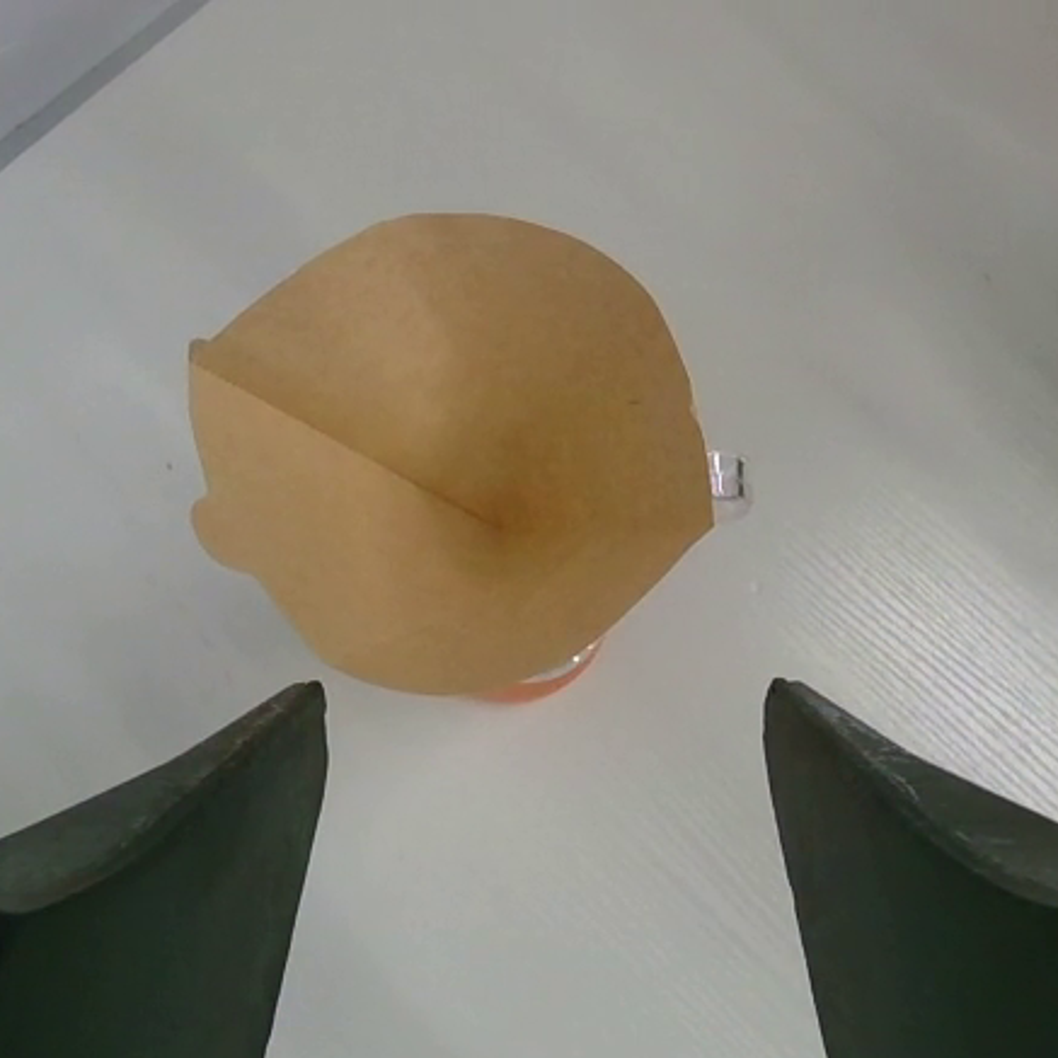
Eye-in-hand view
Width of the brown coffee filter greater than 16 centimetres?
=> no
